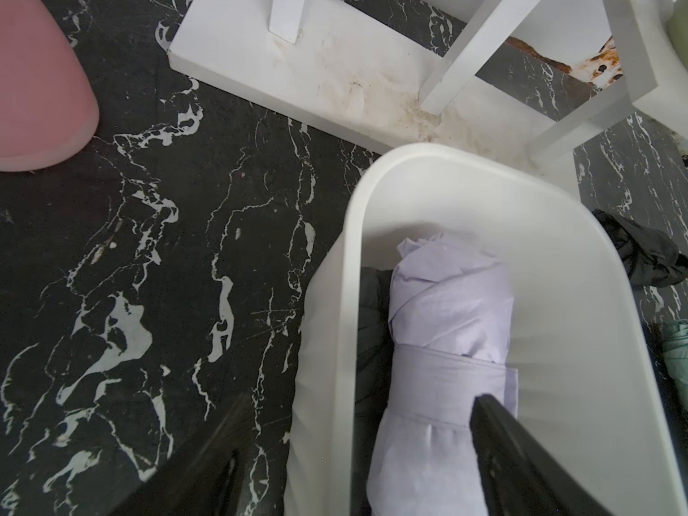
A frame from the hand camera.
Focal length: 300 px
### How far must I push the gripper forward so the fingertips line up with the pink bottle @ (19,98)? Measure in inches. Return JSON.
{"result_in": 3.9}

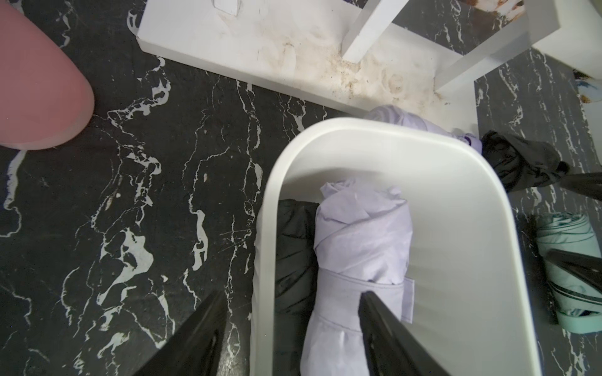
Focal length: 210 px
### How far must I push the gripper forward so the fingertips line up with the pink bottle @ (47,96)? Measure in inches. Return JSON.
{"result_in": 3.7}

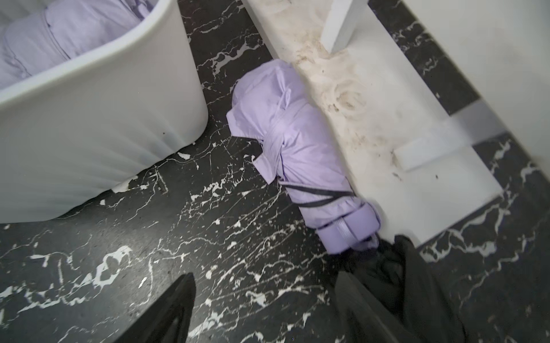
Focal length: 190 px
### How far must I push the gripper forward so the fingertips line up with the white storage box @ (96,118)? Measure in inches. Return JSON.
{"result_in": 2.0}

